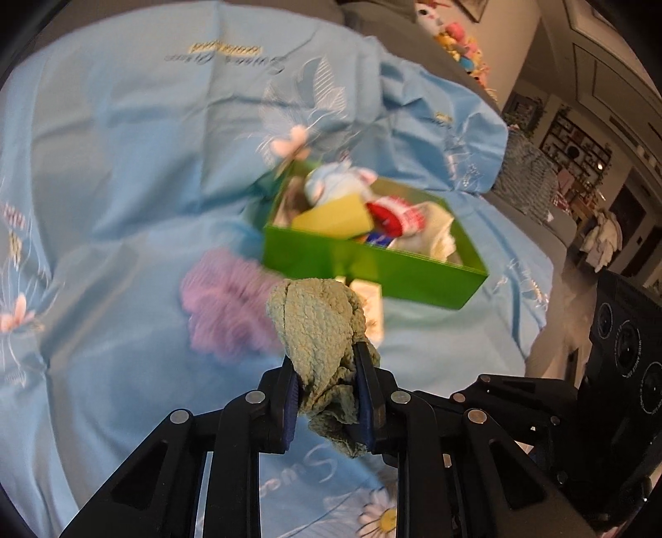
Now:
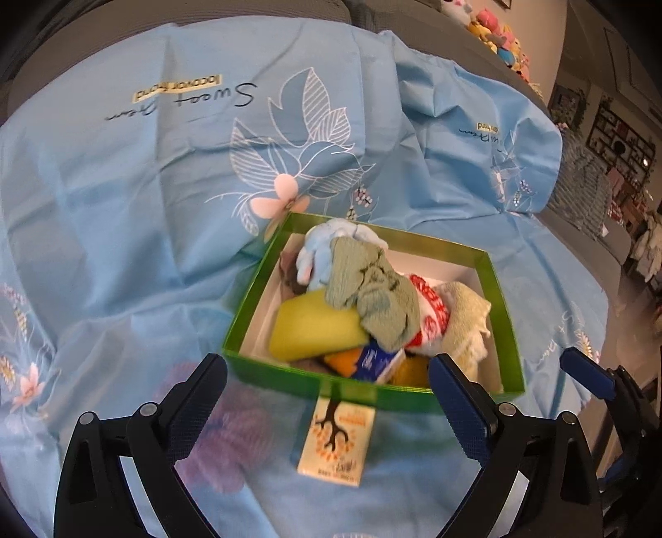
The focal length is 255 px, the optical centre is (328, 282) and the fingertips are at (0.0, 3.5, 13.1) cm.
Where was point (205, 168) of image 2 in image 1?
[240, 112]
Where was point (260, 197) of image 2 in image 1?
[279, 139]
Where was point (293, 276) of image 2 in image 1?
[301, 200]
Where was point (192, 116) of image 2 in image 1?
[236, 72]
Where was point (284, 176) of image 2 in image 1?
[298, 128]
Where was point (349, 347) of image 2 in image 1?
[357, 233]
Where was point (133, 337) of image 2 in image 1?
[149, 249]
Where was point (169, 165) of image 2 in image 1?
[215, 103]
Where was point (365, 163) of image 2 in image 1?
[353, 129]
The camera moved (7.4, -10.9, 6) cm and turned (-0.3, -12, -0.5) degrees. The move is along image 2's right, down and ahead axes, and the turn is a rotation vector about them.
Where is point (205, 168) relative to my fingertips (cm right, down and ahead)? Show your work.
Same point in image 1: (240, 112)
Lens distortion: noticeable, but triangulation still works here
With the camera's turn undone = (240, 112) rotated by (0.3, 12, 0.5) degrees = (298, 118)
Parallax in x = 298 - 205 = 93 px
Pixels from centre = 298 - 328 = -30 px
Depth = (focal length × move right - pixels from centre × move ahead) / parallax = (255 × 7.4 - (-30) × 6) / 93 = (1887 - (-180)) / 93 = 2067 / 93 = 22.2 cm
Right of the camera ≈ -12.7 cm
Down from the camera ≈ -11.7 cm
Offset = (right, down, depth) - fingertips = (-12.7, -11.7, 22.2) - (0.0, 3.5, 13.1) = (-12.7, -15.2, 9.1) cm
Between the fingers? no
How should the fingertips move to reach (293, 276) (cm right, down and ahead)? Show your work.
Same point in image 1: (301, 200)
Lens distortion: small
With the camera's turn undone = (301, 200) rotated by (0.3, 12, 0.5) degrees = (355, 199)
Parallax in y = 199 - 276 = -77 px
Pixels from centre = 199 - 282 = -83 px
Depth = (focal length × move down - pixels from centre × move ahead) / parallax = (255 × (-10.9) - (-83) × 6) / (-77) = (-2779.5 - (-498)) / (-77) = -2281.5 / (-77) = 29.6 cm
Right of the camera = (x - centre x) × depth / focal length = (293 - 328) × 29.6 / 255 = -4.1 cm
Down from the camera = (y - centre y) × depth / focal length = (276 - 282) × 29.6 / 255 = -0.7 cm
Offset = (right, down, depth) - fingertips = (-4.1, -0.7, 29.6) - (0.0, 3.5, 13.1) = (-4.1, -4.2, 16.5) cm
Between the fingers? no
